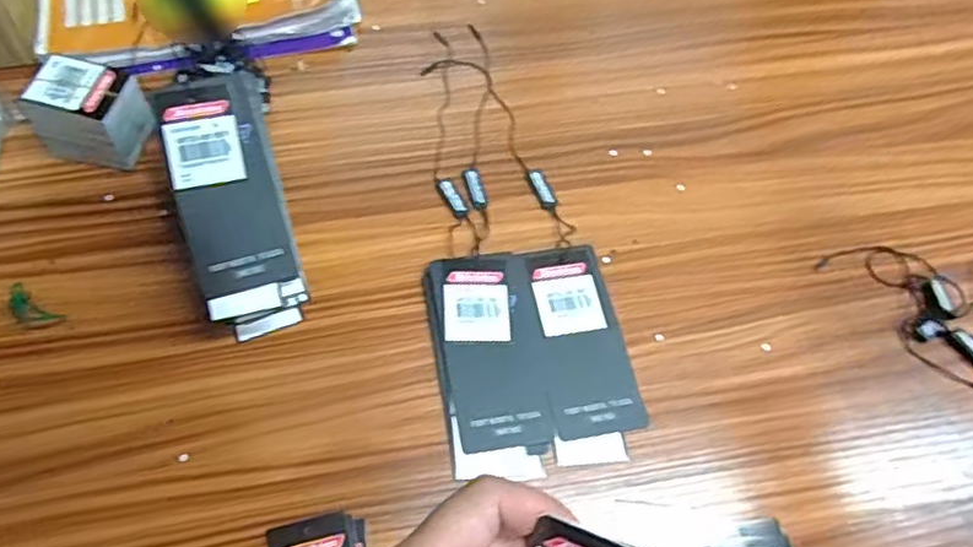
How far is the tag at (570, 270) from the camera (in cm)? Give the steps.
Edges: (480, 31), (567, 465)
Real size ≈ 26.2 cm
Size in pixels = sqrt((567 - 480)^2 + (465 - 31)^2) = 443 px
Focal length ≈ 730 px
Depth = focal length * real size / size in pixels = 730 * 26.2 / 443 = 43.2 cm
